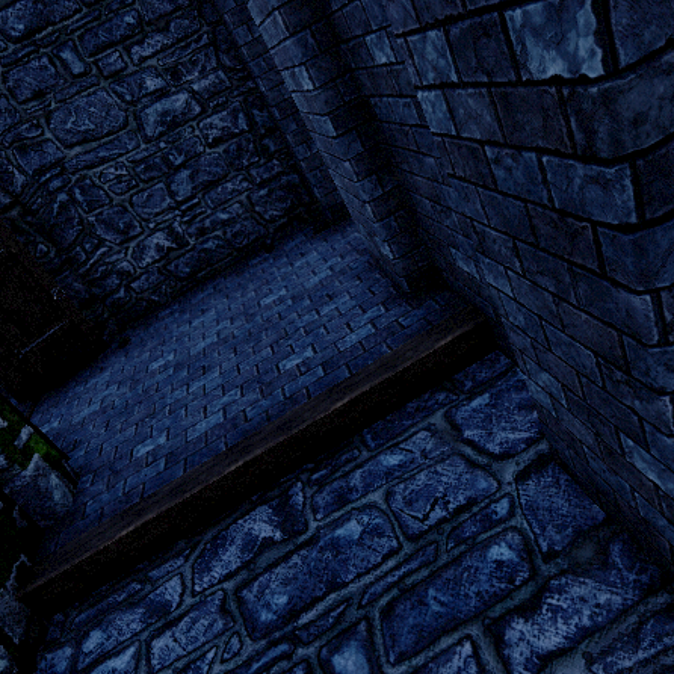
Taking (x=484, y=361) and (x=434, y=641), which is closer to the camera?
(x=434, y=641)

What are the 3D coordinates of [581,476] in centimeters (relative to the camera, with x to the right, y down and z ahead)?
(126, 71, 260)

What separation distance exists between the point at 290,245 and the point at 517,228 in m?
5.42

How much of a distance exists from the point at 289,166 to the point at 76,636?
5.62 meters

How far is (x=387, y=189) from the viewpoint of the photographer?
3756mm

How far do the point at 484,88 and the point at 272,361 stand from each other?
3540mm

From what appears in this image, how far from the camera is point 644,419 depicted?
161 cm

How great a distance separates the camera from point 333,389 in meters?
3.76

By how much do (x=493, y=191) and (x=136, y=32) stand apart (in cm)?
590

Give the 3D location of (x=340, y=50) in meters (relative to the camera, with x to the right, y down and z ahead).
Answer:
(0.02, -2.02, 3.19)

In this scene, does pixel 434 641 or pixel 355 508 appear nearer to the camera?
pixel 434 641

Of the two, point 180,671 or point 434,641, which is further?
point 180,671

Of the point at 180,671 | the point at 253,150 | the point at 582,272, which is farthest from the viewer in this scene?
the point at 253,150

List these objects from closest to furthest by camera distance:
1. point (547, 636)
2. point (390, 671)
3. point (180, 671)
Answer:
point (547, 636)
point (390, 671)
point (180, 671)

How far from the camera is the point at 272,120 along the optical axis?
640 centimetres

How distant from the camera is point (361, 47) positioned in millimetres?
2806

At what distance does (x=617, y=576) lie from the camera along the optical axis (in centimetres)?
236

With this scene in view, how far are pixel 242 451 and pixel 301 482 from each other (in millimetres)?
493

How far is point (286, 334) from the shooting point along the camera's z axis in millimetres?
4866

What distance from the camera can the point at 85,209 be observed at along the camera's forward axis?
249 inches

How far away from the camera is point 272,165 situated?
6.69 metres

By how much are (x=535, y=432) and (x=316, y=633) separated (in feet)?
5.61

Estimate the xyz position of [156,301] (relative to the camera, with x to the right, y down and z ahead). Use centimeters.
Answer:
(-269, -56, 717)
